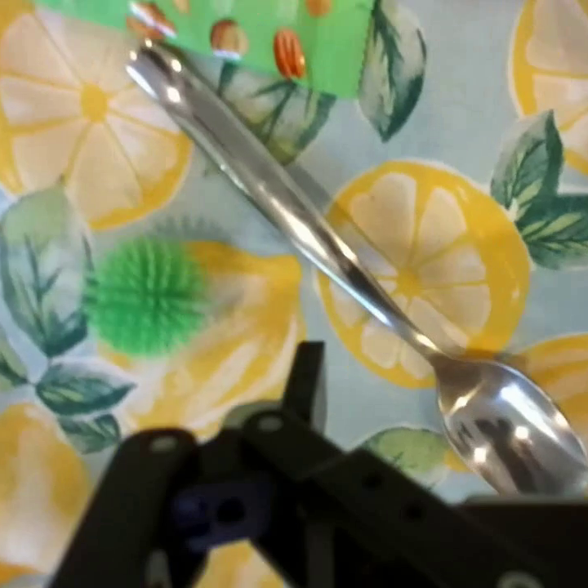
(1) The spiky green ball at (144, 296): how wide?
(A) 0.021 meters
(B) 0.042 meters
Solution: B
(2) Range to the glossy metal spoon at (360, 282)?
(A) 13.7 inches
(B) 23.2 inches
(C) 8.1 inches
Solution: C
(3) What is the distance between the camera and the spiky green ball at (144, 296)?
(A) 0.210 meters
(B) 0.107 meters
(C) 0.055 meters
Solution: A
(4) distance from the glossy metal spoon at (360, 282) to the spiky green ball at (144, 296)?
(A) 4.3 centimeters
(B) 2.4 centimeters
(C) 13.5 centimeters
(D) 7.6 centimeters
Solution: D
